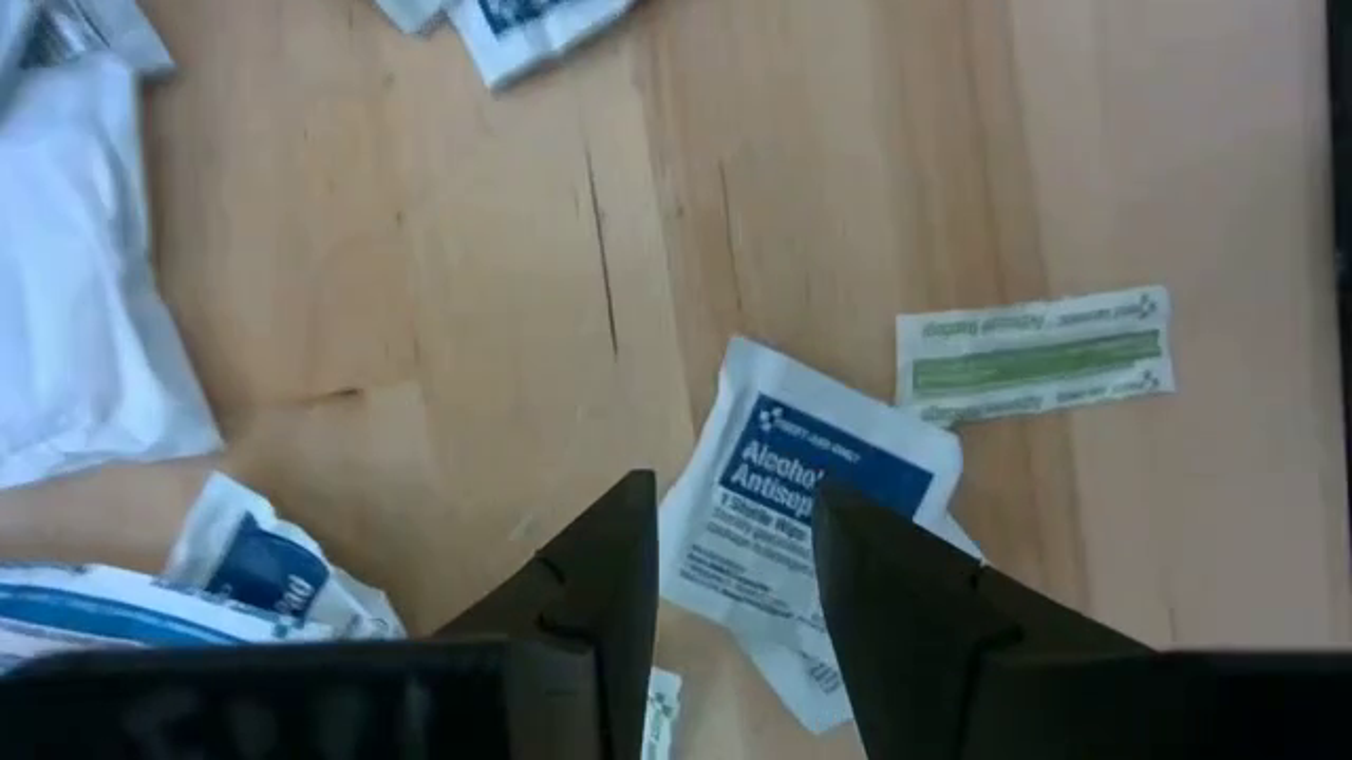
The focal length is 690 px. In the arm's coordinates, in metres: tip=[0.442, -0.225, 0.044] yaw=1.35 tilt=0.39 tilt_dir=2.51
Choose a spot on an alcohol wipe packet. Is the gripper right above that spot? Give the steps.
Alcohol wipe packet: pixel (795, 429)
Where the gripper would land: (717, 488)
Error right in the image: about 0.015 m
Error up in the image: about 0.011 m
Image right, in the arm's axes = (cos(yaw), sin(yaw)) = (cos(1.35), sin(1.35)) = (0.219, 0.976)
Image up, in the arm's axes = (-sin(yaw), cos(yaw)) = (-0.976, 0.219)
Move = error right * image right + error up * image up = 0.015 * (0.219, 0.976) + 0.011 * (-0.976, 0.219) = (-0.007, 0.017) m
Target = tip + move = (0.442, -0.225) + (-0.007, 0.017) = (0.435, -0.208) m
Length of the move = sqrt((-0.007)^2 + 0.017^2) = 0.018 m
Lined up (within 0.02 m)? 0.018 < 0.02, so yes
